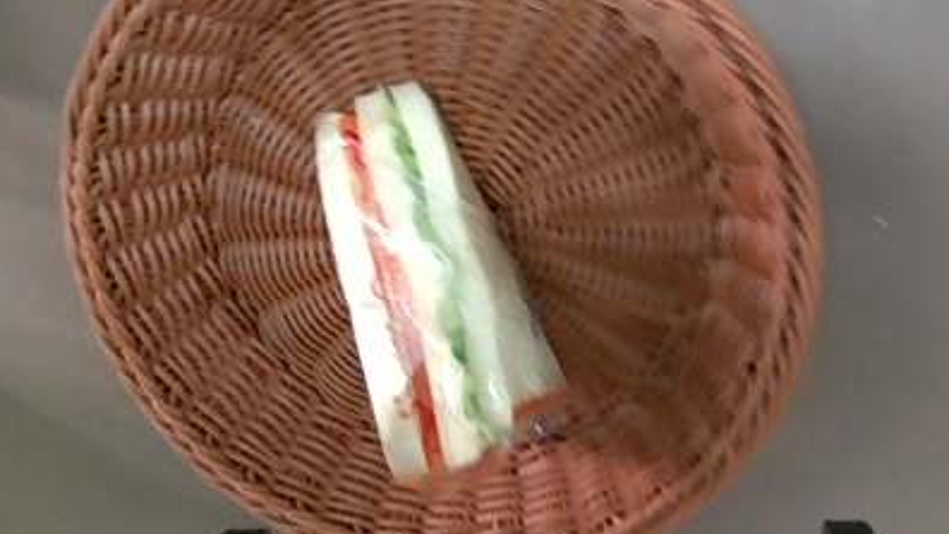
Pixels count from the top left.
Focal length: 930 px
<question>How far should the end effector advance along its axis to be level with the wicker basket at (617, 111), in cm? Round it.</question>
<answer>22 centimetres.</answer>
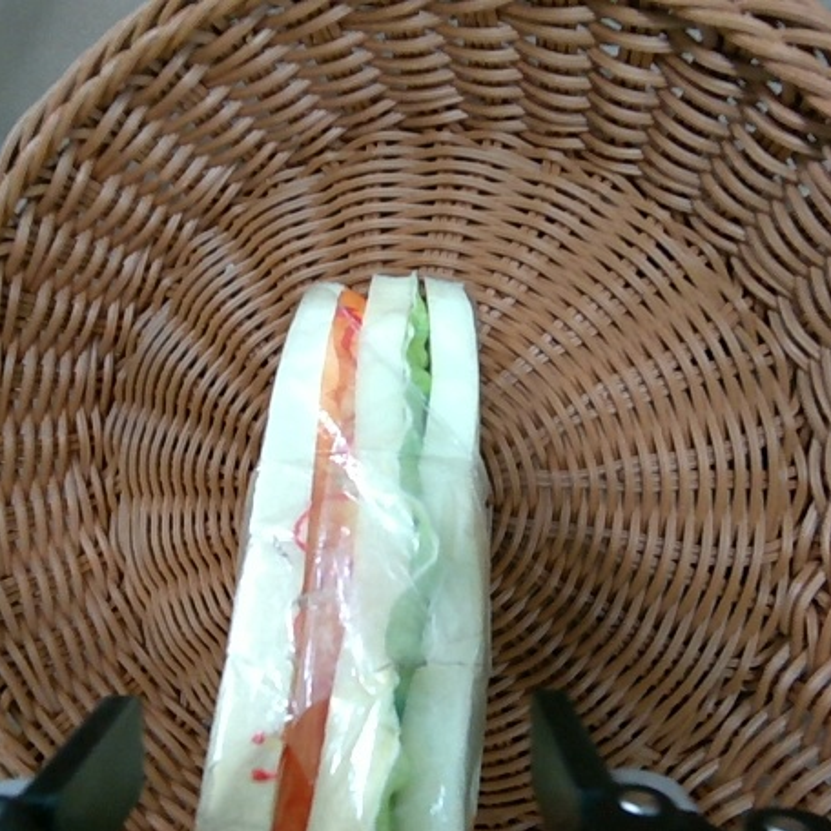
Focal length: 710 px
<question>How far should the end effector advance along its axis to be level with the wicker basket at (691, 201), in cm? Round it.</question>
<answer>4 centimetres.</answer>
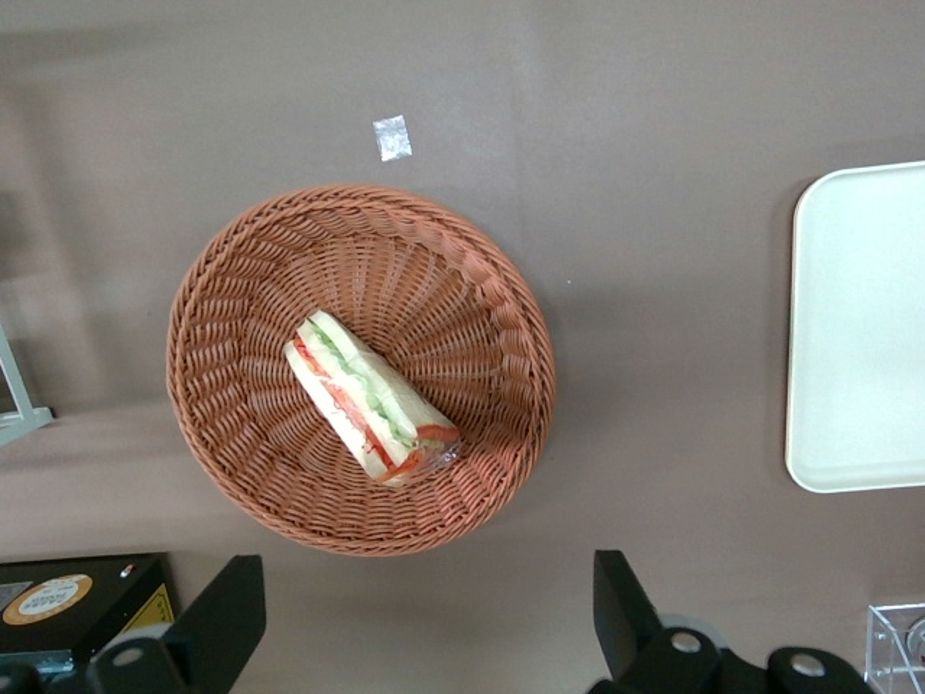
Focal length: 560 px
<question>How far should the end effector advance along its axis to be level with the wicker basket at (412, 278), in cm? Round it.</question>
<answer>29 centimetres.</answer>
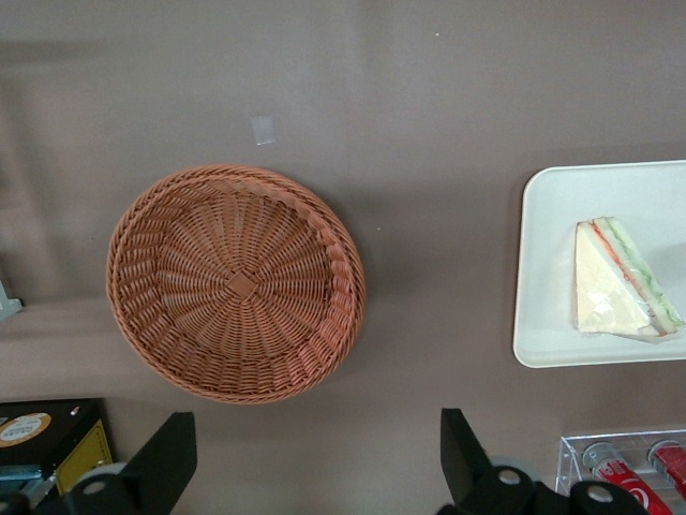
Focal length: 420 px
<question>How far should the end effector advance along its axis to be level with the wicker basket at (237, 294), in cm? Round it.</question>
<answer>35 centimetres.</answer>
